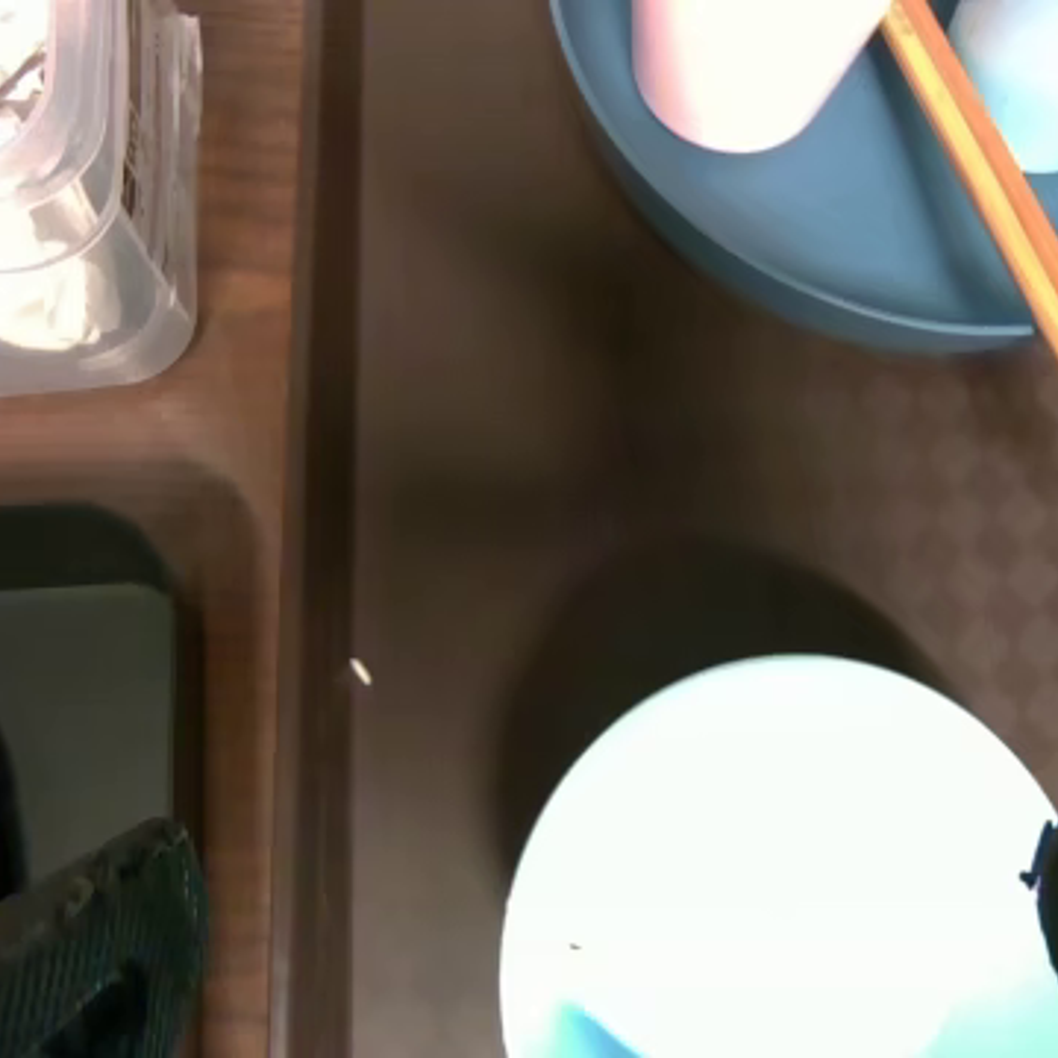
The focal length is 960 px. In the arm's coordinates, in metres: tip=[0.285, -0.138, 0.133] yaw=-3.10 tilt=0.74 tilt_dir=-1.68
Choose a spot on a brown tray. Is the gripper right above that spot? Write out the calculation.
Brown tray: at (671, 489)
Spot straight below the gripper: (544, 835)
Error right in the picture ~ 0.035 m
Error up in the picture ~ 0.087 m
Picture right, in the arm's axes = (cos(yaw), sin(yaw)) = (cos(-3.10), sin(-3.10)) = (-0.999, -0.042)
Picture up, in the arm's axes = (-sin(yaw), cos(yaw)) = (0.042, -0.999)
Move = error right * picture right + error up * picture up = 0.035 * (-0.999, -0.042) + 0.087 * (0.042, -0.999) = (-0.031, -0.088) m
New position = tip + move = (0.285, -0.138) + (-0.031, -0.088) = (0.254, -0.226) m
Distance to move = sqrt((-0.031)**2 + (-0.088)**2) = 0.093 m
Lined up (within 0.02 m)? 0.093 >= 0.02, so no
